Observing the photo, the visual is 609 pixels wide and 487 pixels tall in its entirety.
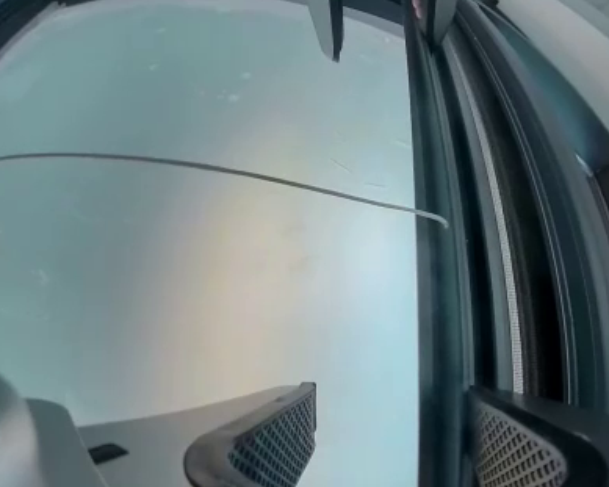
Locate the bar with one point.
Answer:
(436, 339)

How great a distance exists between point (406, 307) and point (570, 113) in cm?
63.7

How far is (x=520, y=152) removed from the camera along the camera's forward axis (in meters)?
0.107

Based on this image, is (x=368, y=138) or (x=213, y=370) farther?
(x=368, y=138)

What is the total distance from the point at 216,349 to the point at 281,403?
2.60 inches

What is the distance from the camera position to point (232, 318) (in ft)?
0.473

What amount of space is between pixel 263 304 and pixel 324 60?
0.277m

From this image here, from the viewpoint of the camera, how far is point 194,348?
13.6cm

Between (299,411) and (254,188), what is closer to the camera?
(299,411)

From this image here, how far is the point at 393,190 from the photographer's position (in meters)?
0.194

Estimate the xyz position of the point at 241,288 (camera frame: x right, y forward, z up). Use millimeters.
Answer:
(-40, 151, -28)

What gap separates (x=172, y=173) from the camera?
17.6cm

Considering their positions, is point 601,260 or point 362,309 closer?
point 601,260

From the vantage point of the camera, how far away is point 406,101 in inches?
9.79

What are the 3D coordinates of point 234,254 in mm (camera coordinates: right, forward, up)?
(-46, 159, -7)

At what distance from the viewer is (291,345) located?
141 millimetres

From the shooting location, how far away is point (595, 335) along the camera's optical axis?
4.7 centimetres

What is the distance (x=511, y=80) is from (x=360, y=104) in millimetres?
146
